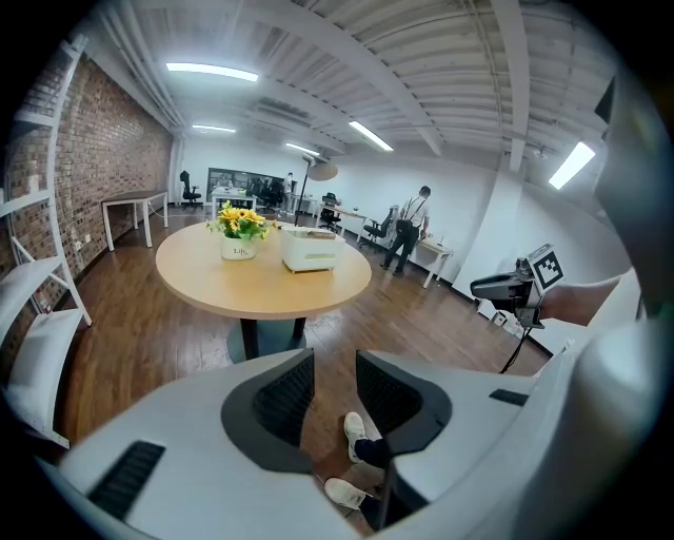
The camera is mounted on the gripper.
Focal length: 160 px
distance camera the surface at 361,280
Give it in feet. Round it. Its depth is about 2 ft.
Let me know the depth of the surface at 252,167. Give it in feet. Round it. It's about 14 ft away.
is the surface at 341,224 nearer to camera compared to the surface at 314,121 Nope.
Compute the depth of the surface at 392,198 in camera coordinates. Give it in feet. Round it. Somewhere near 12 ft.
